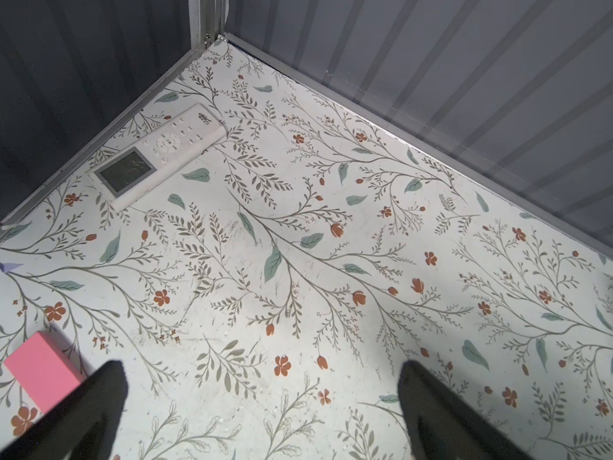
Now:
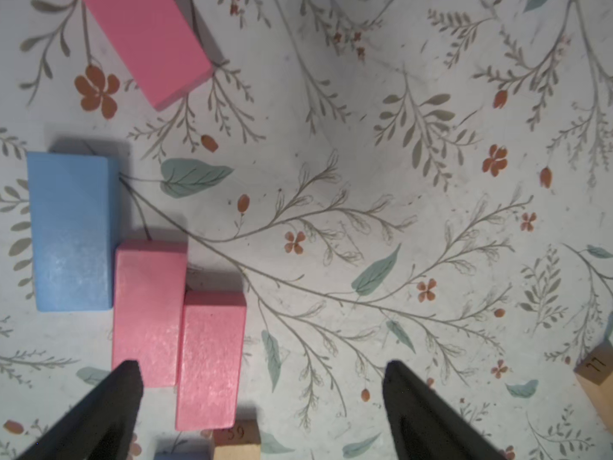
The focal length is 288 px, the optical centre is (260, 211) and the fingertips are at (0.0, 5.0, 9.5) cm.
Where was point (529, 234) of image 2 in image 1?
[330, 405]
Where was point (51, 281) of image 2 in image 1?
out of view
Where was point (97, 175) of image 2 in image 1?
out of view
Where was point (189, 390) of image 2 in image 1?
out of view
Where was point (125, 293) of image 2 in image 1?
out of view
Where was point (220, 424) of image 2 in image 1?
out of view
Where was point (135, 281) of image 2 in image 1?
out of view
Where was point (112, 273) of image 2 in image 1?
out of view
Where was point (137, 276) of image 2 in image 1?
out of view
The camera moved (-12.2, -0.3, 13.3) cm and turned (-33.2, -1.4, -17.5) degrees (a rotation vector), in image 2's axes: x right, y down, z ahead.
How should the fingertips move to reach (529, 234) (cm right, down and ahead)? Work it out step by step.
Match in image 1: (330, 405)
Lens distortion: small
With the camera's turn undone = (330, 405) rotated by (33.2, 1.4, 17.5) degrees = (296, 227)
Parallax in x = 296 - 529 = -233 px
Pixels from centre = 296 - 260 = 36 px
Depth = (focal length · move right - pixels from centre · move ahead) / parallax = (288 · (-12.2) - 36 · 13.3) / (-233) = (-3513.6 - 478.8) / (-233) = -3992.4 / (-233) = 17.1 cm
Right of the camera = (x - centre x) · depth / focal length = (529 - 260) · 17.1 / 288 = 16.0 cm
Down from the camera = (y - centre y) · depth / focal length = (234 - 211) · 17.1 / 288 = 1.4 cm
Offset = (right, down, depth) - fingertips = (16.0, 1.4, 17.1) - (0.0, 5.0, 9.5) = (16.0, -3.6, 7.6) cm
Between the fingers? no
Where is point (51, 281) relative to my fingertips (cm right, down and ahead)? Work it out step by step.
Match in image 1: out of view, so can't triangulate
Estimated depth ≈ 11.7 cm
Right of the camera = (x - centre x) · depth / focal length = (51 - 260) · 11.7 / 288 = -8.5 cm
Down from the camera = (y - centre y) · depth / focal length = (281 - 211) · 11.7 / 288 = 2.8 cm
Offset = (right, down, depth) - fingertips = (-8.5, 2.8, 11.7) - (0.0, 5.0, 9.5) = (-8.5, -2.2, 2.2) cm
Between the fingers? no
